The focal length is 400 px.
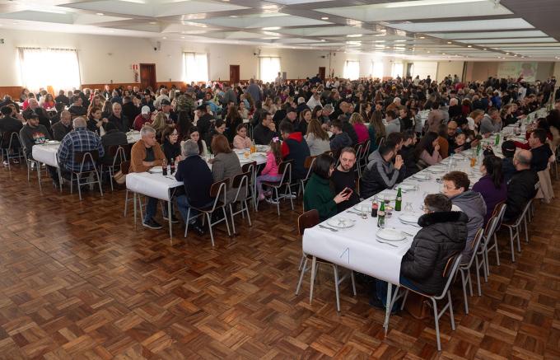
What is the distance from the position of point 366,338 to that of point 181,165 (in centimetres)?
268

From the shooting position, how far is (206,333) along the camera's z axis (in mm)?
3258

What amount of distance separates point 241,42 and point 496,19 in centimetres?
1297

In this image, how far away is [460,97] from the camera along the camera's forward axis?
1433cm

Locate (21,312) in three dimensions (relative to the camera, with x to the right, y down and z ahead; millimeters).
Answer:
(-2225, 1139, 3467)

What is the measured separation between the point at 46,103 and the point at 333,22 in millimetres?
8468

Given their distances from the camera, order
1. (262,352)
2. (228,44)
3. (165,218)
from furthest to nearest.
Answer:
1. (228,44)
2. (165,218)
3. (262,352)

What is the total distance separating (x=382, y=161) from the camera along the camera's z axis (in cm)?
444

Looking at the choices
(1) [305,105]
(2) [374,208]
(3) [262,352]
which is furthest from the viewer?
(1) [305,105]

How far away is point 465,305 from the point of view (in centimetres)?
358

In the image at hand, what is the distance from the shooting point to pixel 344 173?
13.5ft

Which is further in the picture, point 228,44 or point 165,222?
point 228,44

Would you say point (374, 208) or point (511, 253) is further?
point (511, 253)

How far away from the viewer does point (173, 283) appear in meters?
3.99

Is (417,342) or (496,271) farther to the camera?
(496,271)

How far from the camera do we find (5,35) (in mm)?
13953

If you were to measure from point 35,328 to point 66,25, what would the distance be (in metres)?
10.1

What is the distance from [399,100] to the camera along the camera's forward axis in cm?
1118

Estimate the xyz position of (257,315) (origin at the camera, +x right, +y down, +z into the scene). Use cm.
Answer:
(-20, 117, 349)

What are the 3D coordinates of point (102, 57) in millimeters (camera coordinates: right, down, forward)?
(-7430, -5137, 16891)

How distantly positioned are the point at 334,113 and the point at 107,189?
577 cm

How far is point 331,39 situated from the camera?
45.8ft

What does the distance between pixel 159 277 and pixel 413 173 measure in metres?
3.67
